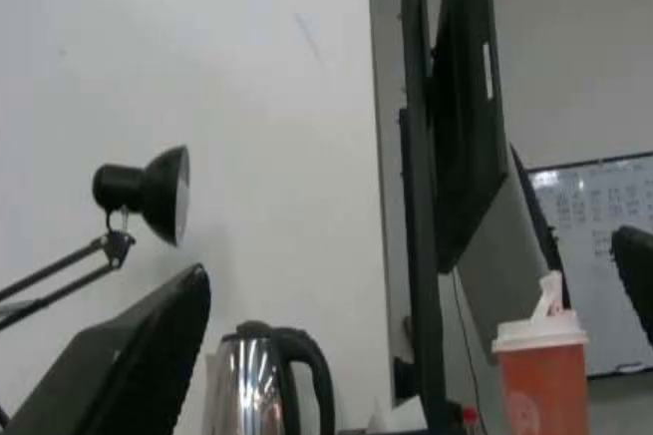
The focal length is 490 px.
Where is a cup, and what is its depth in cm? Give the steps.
Pixel: (538, 350)
Endpoints: (509, 419), (586, 415)
Size in the image = sqrt((586 - 509)**2 + (419 - 415)**2) = 77 px
True size ~ 6.8 cm
Distance = focal length * true size / size in the image = 490 * 6.8 / 77 = 43.3 cm
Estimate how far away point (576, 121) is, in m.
2.874
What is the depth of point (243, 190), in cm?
93.0
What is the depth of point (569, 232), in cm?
253.1
